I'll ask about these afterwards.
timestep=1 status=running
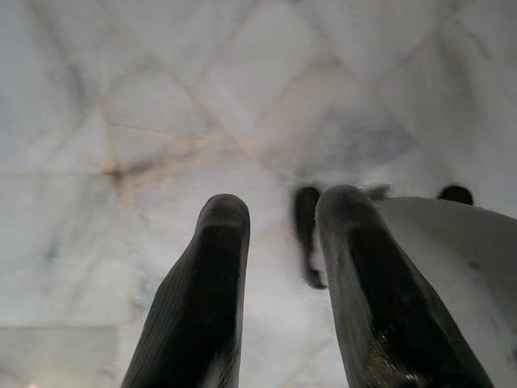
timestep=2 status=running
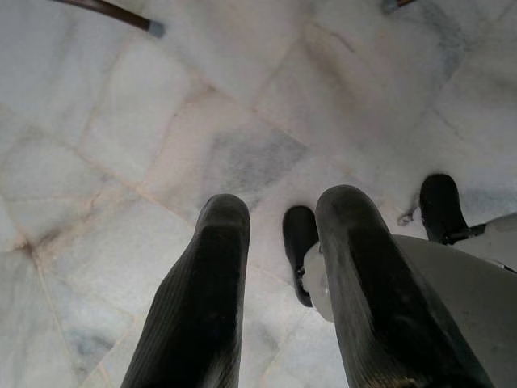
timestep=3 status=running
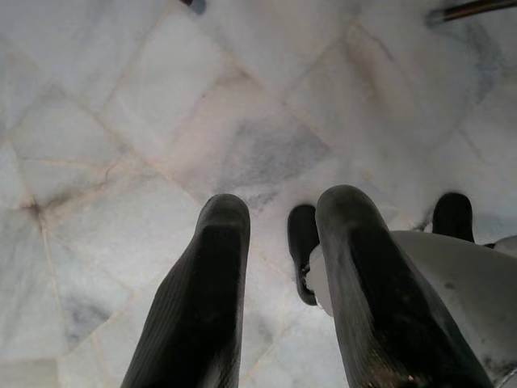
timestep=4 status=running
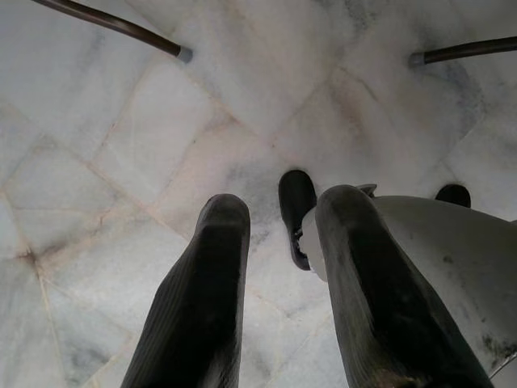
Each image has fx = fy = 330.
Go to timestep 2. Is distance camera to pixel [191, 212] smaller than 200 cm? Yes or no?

Yes.

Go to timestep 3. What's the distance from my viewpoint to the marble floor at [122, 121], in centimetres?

64.4

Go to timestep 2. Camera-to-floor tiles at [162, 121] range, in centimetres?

65.1

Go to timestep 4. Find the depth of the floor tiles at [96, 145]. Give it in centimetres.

65.1

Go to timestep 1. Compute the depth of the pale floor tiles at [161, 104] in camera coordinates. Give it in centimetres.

65.8

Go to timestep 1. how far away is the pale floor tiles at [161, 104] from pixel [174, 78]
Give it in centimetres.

5.8

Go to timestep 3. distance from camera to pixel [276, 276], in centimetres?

66.7

